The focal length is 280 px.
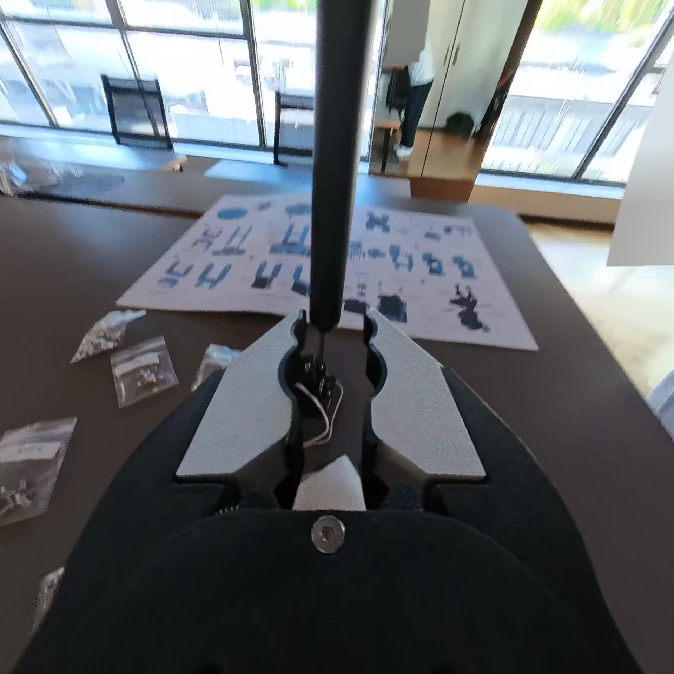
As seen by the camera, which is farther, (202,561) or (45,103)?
(45,103)

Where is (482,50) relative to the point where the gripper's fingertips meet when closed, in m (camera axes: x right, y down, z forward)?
(1.006, -1.964, 1.802)

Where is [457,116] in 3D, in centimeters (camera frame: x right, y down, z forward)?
(94.7, -173.5, 222.7)

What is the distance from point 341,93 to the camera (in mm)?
79

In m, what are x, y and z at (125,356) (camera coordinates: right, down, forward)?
(-0.177, 0.016, 0.237)

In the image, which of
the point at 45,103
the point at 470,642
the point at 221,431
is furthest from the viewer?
the point at 45,103

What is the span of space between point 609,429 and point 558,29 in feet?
12.00

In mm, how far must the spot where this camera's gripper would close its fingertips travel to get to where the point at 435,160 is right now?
2894

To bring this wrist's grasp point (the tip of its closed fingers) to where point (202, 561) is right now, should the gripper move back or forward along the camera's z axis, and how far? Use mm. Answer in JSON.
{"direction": "back", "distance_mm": 106}

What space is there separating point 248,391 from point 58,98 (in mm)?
4985

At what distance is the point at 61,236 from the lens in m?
0.36

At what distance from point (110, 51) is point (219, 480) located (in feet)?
14.63

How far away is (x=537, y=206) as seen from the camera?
9.482ft

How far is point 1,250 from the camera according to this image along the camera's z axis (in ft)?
1.09

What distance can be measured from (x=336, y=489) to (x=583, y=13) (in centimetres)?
384.4

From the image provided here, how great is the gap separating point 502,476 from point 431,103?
290.7cm

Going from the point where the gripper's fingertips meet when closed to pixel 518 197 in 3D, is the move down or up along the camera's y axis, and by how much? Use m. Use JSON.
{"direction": "up", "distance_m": 1.394}

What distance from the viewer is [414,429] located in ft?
0.24

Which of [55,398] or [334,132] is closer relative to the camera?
[334,132]

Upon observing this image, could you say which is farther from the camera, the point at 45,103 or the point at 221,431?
the point at 45,103

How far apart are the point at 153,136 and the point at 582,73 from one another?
11.902 ft

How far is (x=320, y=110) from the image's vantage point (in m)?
0.08

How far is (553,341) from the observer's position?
27.9 cm

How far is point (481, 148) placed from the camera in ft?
7.71

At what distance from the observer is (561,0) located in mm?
2183

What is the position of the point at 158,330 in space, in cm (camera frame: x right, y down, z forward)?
(-16.4, -0.6, 26.0)

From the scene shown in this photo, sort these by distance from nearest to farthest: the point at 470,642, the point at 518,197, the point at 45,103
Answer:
the point at 470,642 → the point at 518,197 → the point at 45,103
